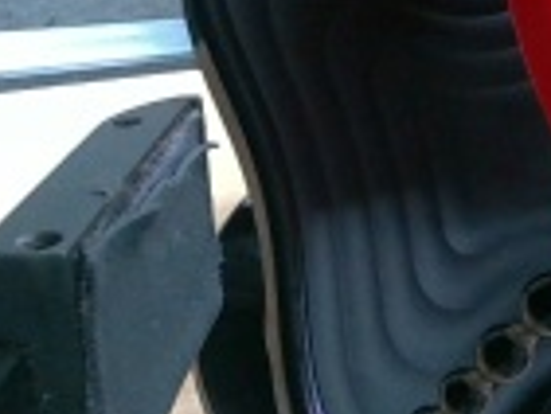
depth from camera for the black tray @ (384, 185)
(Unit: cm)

It's 38.6cm away.

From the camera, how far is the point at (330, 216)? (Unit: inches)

About 14.6in from the camera.

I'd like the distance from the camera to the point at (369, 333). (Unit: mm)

372mm, roughly.

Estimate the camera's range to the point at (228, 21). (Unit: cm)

Roughly 35.8cm from the viewpoint.

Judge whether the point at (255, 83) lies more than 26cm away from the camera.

Yes

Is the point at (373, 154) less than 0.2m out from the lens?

No

